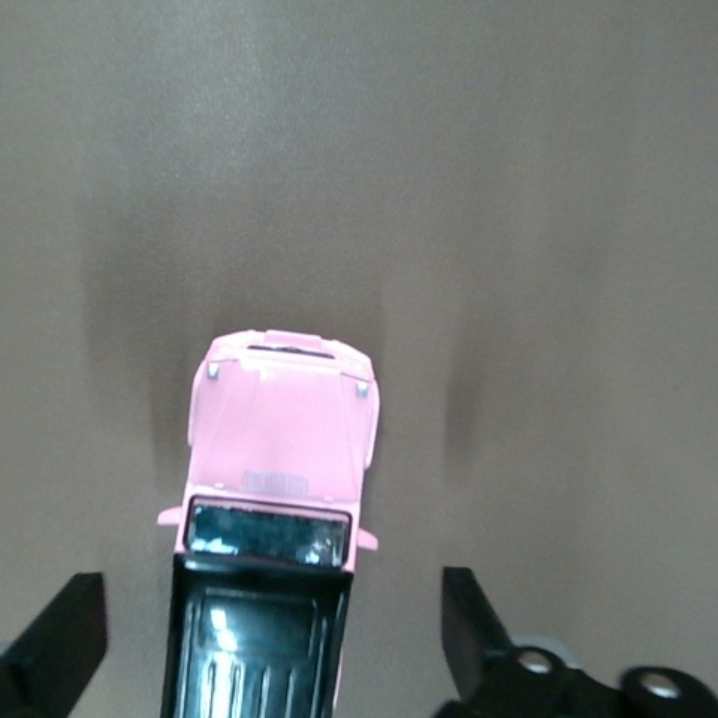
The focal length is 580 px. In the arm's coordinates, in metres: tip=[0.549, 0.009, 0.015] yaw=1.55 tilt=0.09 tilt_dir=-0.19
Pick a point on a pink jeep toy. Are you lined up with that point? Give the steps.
Pink jeep toy: at (274, 509)
Spot straight below the gripper: (276, 584)
Offset right in the image ≈ 0.001 m
Offset up in the image ≈ 0.030 m
Image right, in the arm's axes = (cos(yaw), sin(yaw)) = (cos(1.55), sin(1.55)) = (0.021, 1.000)
Image up, in the arm's axes = (-sin(yaw), cos(yaw)) = (-1.000, 0.021)
Move = offset right × image right + offset up × image up = 0.001 × (0.021, 1.000) + 0.030 × (-1.000, 0.021) = (-0.030, 0.002) m
New position = tip + move = (0.549, 0.009) + (-0.030, 0.002) = (0.519, 0.011) m
Distance to move = √((-0.030)² + 0.002²) = 0.030 m
Lined up (within 0.02 m)? 0.030 ≥ 0.02, so no
